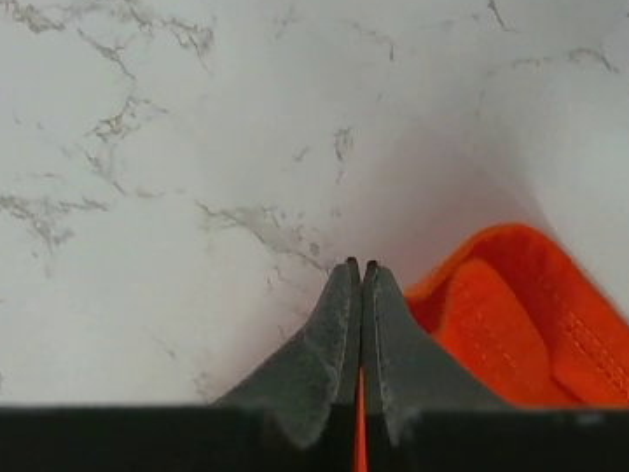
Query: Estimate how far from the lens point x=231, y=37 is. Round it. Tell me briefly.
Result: In this image, the depth of point x=231, y=37 is roughly 10 inches.
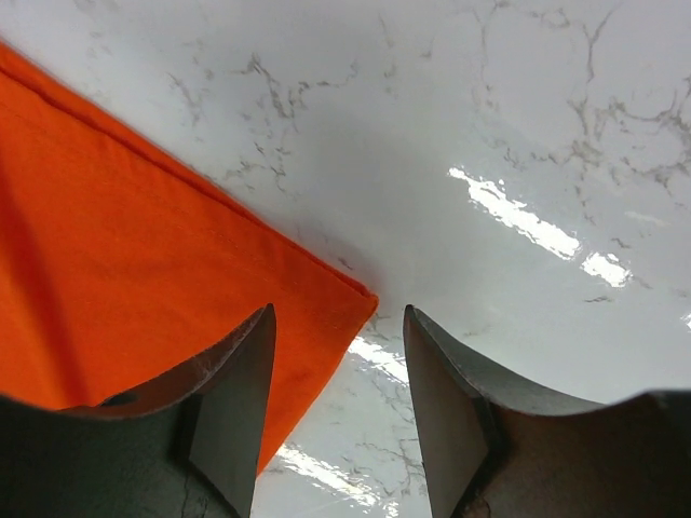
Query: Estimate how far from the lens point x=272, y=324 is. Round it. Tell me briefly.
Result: In this image, the depth of point x=272, y=324 is roughly 6 inches.
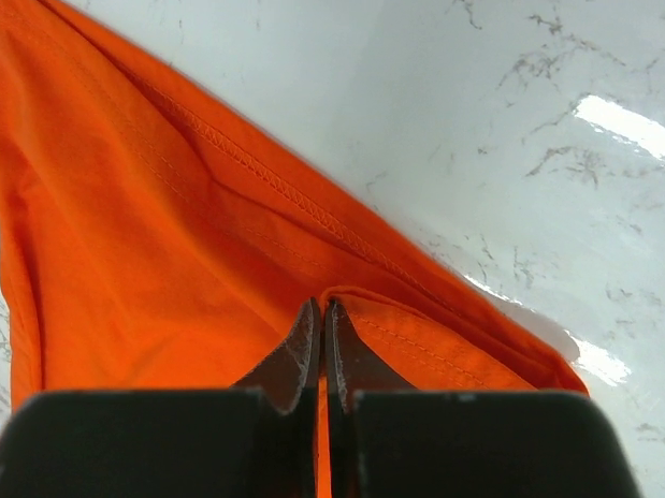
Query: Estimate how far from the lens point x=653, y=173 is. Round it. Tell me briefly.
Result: In this image, the depth of point x=653, y=173 is roughly 5 inches.
